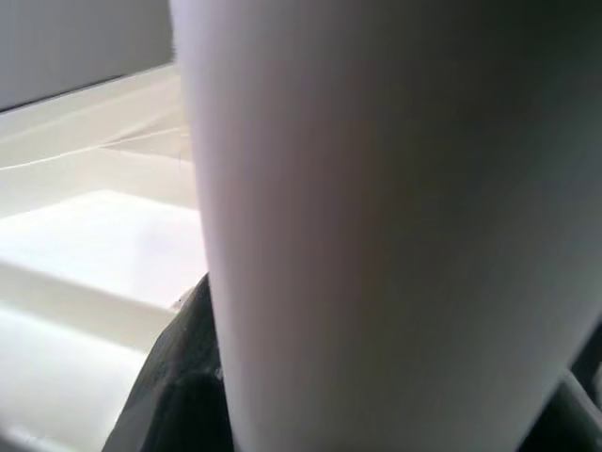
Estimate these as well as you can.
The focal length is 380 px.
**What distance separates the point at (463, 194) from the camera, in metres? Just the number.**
0.049

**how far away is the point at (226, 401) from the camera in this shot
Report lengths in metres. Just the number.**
0.063

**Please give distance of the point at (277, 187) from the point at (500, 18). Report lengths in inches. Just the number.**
1.3

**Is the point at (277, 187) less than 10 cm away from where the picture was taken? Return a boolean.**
True

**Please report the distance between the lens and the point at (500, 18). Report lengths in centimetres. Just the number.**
4.1

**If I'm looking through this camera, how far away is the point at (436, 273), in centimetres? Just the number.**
5.3

